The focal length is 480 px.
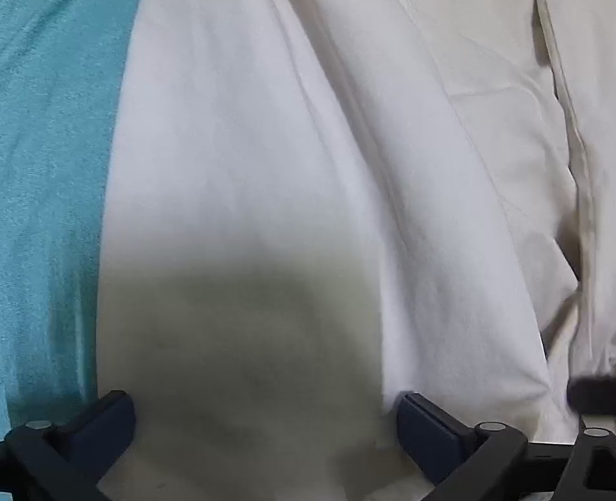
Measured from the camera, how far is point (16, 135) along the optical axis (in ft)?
0.51

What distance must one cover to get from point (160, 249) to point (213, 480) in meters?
0.08

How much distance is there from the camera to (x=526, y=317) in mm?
147

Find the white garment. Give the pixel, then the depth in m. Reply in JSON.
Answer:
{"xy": [328, 129], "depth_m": 0.152}

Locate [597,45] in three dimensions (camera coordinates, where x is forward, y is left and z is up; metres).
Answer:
(0.210, -0.159, 0.114)

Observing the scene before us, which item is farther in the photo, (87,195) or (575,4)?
(575,4)

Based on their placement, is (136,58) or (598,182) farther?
(598,182)

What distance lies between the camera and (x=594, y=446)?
81 mm

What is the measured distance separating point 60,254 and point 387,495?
0.468 ft

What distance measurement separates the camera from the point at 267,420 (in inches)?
5.91

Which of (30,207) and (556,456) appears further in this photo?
(30,207)

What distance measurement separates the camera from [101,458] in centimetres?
10.8

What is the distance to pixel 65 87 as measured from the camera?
0.529ft

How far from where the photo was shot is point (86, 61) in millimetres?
164

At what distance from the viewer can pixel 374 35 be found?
150mm

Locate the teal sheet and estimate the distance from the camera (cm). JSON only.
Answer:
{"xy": [8, 129], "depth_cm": 15.6}

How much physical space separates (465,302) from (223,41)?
11.8 cm

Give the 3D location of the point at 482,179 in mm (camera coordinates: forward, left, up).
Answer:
(152, -58, 24)

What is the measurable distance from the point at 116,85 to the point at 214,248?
0.08m
